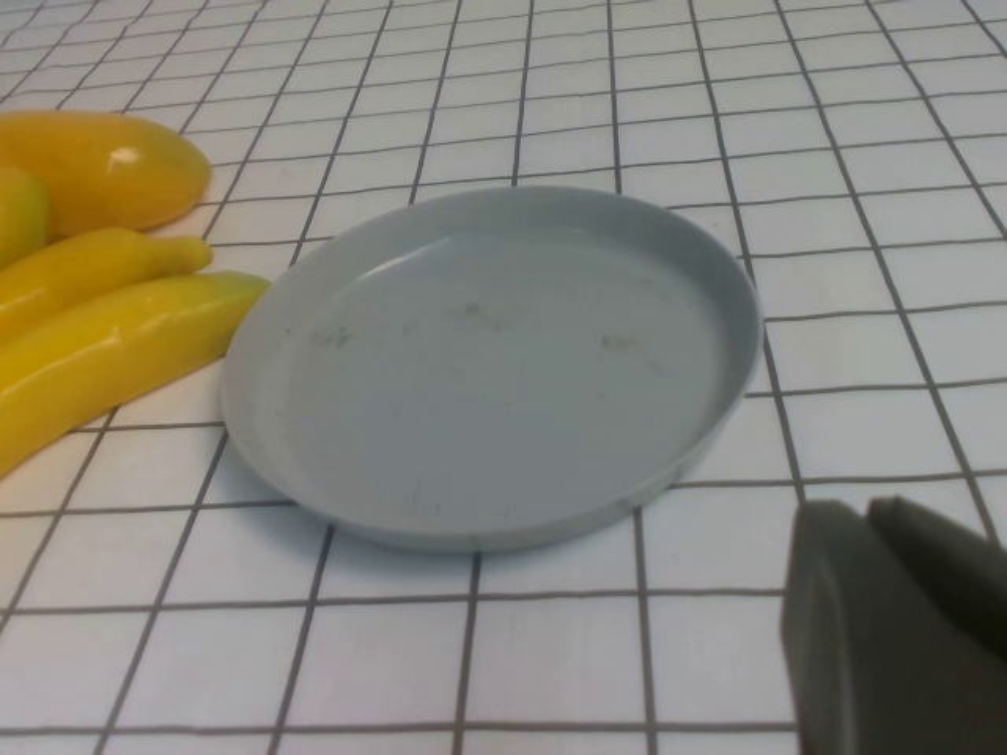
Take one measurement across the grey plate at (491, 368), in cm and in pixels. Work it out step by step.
Actual span ≈ 18.2 cm
Edges: (224, 381), (755, 357)
Span in pixels = √((755 − 224)² + (381 − 357)²) = 532 px
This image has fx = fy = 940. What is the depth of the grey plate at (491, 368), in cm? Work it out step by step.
Depth = focal length × actual span ÷ span in pixels = 940 × 18.2 ÷ 532 = 32.2 cm
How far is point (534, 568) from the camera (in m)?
0.276
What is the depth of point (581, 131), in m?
0.461
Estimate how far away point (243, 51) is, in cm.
57.7
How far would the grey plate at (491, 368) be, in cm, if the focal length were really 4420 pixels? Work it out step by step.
Depth = focal length × actual span ÷ span in pixels = 4420 × 18.2 ÷ 532 = 151.2 cm
